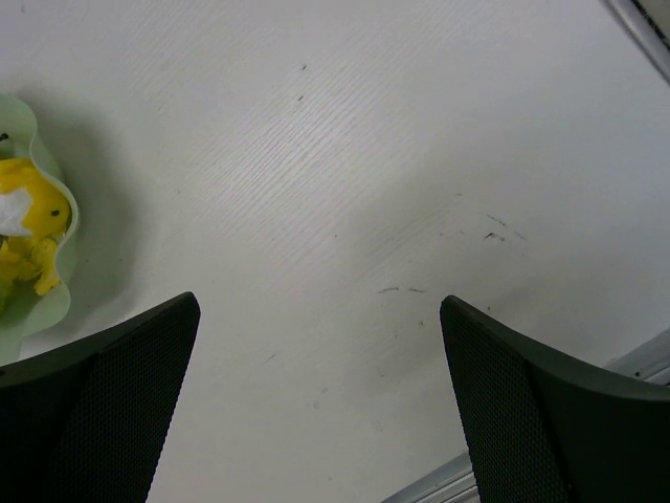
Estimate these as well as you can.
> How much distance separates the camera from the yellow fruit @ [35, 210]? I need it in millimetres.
It's 315 mm away.
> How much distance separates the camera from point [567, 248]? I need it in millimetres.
It's 288 mm away.
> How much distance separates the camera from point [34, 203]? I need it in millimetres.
It's 314 mm away.
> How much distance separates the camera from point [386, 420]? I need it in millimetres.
It's 333 mm away.
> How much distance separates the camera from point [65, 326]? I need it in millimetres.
It's 380 mm away.
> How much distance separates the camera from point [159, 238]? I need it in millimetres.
It's 347 mm away.
